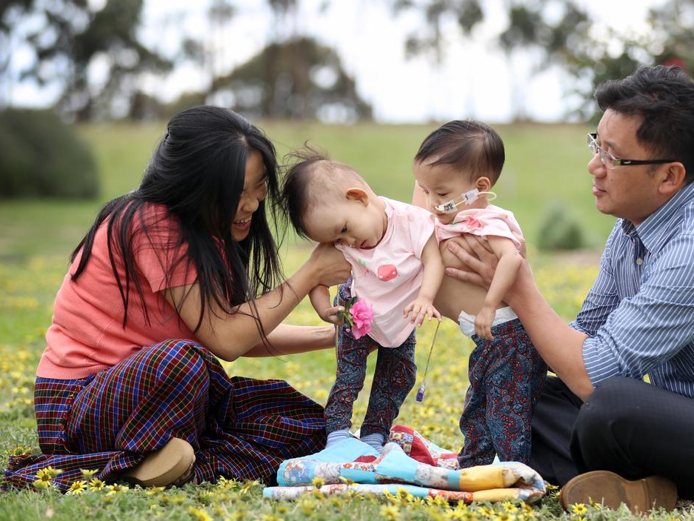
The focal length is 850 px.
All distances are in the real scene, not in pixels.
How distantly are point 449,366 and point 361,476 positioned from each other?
2.83 meters

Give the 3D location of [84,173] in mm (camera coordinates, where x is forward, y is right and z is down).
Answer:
(24677, -7657, -2552)

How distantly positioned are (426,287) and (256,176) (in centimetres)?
79

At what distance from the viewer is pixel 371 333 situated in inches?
132

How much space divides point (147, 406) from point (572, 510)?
155 centimetres

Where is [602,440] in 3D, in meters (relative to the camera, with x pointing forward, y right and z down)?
(2.93, 0.88, 0.62)

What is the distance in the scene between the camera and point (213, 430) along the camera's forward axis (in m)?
3.50

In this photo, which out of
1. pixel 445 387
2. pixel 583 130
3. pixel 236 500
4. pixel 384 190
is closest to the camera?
pixel 236 500

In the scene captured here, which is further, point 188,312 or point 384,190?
point 384,190

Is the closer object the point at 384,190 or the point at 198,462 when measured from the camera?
the point at 198,462

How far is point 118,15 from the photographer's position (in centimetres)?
3733

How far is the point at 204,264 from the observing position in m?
3.19

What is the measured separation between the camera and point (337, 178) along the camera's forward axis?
327 centimetres

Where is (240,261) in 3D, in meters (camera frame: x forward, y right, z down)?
(3.39, -0.43, 0.00)

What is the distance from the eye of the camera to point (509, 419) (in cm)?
324

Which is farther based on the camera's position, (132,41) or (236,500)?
(132,41)

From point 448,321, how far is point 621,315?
4.79 metres

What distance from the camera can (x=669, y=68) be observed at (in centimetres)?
313

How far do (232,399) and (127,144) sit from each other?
29.3 metres

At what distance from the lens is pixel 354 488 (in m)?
3.01

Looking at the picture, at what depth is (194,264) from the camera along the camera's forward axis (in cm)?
320

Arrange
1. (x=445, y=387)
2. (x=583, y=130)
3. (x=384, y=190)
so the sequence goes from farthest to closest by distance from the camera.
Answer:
(x=583, y=130)
(x=384, y=190)
(x=445, y=387)

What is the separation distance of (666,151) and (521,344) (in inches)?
34.6
